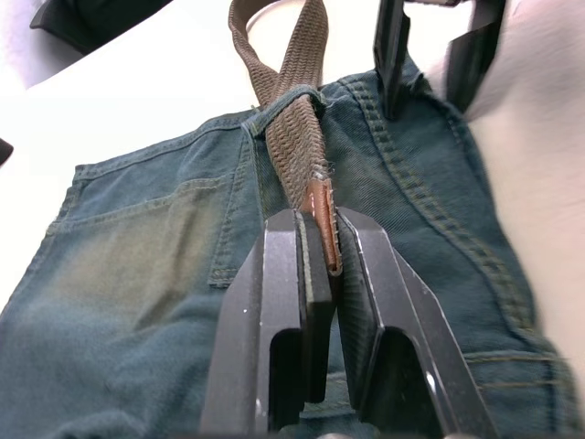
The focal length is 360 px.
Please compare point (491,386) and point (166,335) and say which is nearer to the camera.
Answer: point (491,386)
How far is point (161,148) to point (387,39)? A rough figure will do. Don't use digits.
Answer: two hundred nineteen millimetres
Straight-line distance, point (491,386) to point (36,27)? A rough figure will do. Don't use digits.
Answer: one thousand one millimetres
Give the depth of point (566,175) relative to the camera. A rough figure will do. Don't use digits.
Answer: one hundred sixty-two millimetres
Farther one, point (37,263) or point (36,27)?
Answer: point (36,27)
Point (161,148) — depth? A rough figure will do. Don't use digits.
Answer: three hundred thirty-two millimetres
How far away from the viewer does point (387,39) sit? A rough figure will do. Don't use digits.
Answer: two hundred eight millimetres
